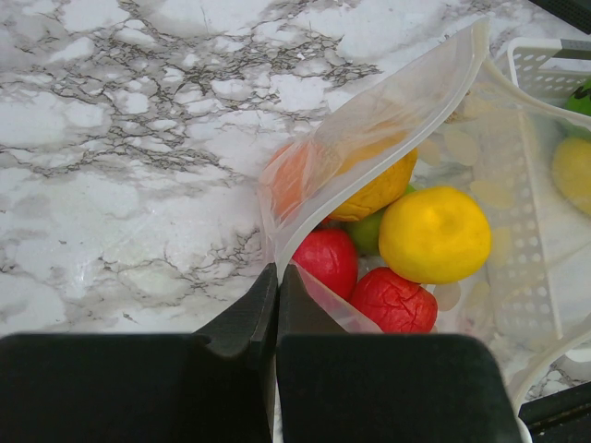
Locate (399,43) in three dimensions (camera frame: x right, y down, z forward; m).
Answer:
(0.115, -0.208, 0.410)

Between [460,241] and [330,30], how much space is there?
0.920ft

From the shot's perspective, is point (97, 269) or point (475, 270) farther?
point (97, 269)

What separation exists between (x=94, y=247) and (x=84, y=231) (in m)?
0.017

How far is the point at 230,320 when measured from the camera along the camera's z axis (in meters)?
0.087

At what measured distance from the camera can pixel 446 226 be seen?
244 millimetres

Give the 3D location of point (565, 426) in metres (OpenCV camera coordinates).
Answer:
(0.285, 0.214, 0.382)

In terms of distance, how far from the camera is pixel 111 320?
0.302m

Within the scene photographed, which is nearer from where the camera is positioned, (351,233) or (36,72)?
(351,233)

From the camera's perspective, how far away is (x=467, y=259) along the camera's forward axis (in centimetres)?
24.1

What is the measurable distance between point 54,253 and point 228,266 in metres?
0.145

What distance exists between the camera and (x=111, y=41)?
339 mm

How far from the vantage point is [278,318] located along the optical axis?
0.096 metres

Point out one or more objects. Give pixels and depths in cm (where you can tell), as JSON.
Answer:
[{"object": "zipper", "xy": [386, 162]}, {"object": "orange fruit", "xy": [380, 189], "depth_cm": 24.8}, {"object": "round yellow fruit", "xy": [434, 233], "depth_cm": 24.3}]

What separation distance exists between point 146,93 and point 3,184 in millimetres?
143

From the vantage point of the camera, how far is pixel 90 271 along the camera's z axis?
1.000ft

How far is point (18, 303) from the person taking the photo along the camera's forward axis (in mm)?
290

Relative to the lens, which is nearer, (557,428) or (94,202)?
(94,202)
